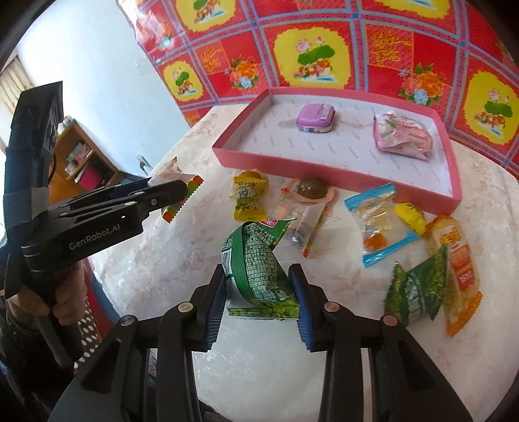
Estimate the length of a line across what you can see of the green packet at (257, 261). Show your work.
Actual size ≈ 5.4 cm
Endpoints: (254, 221), (263, 318)
Size in the image = √((263 - 254)² + (318 - 221)²) = 97 px
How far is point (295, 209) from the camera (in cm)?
16.5
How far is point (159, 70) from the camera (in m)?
0.337
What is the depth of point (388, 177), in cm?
17.6
